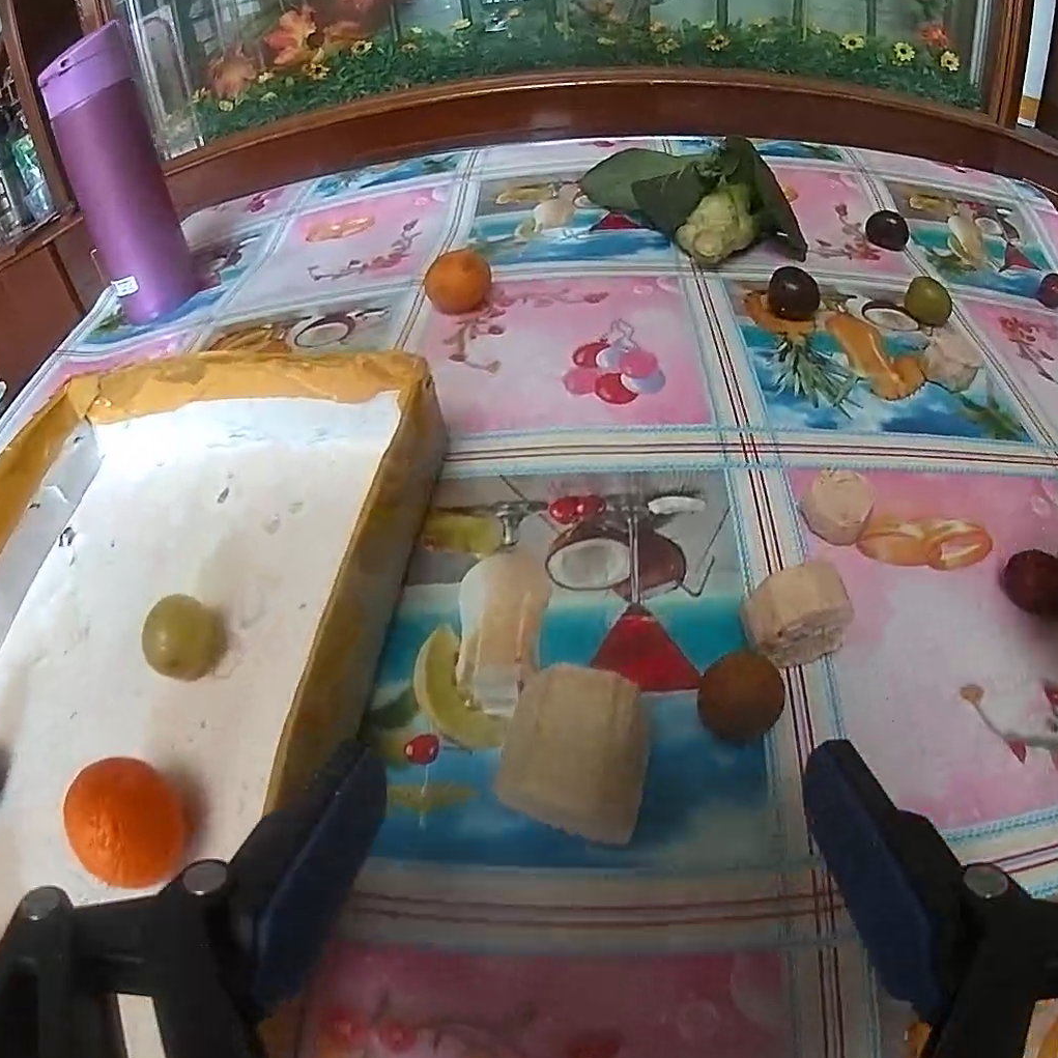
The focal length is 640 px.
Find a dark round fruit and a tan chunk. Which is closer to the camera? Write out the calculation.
Dark round fruit: at (1036, 579), depth: about 16.4 cm
Tan chunk: at (576, 743), depth: about 12.6 cm
Comparison: 12.6 < 16.4
Closer to the camera: tan chunk
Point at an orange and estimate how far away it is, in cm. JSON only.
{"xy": [460, 280], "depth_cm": 27.1}
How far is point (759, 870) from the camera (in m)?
0.14
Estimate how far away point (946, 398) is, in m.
0.24
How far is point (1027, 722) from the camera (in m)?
0.15
